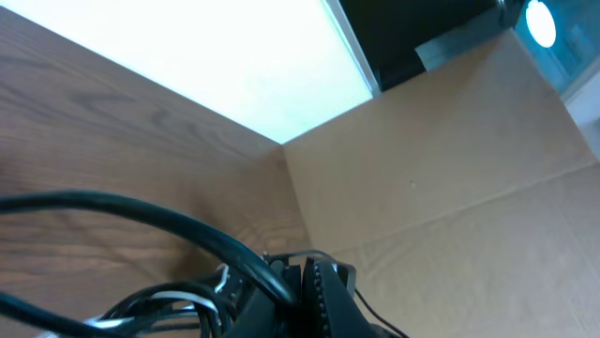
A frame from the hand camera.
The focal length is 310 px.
Question: camera to the point at 573,199 distance pls
A rough figure will do.
Answer: Depth: 72 cm.

Question: Range to the point at 554,283? A rough figure will do.
Answer: Somewhere near 72 cm.

Question: Estimate the real-world distance between the point at 554,283 and the point at 573,199. A rough figure will do.
Answer: Around 20 cm, point to point.

Question: Depth of the point at 562,178 from the viewer? A rough figure will do.
Answer: It's roughly 73 cm from the lens.

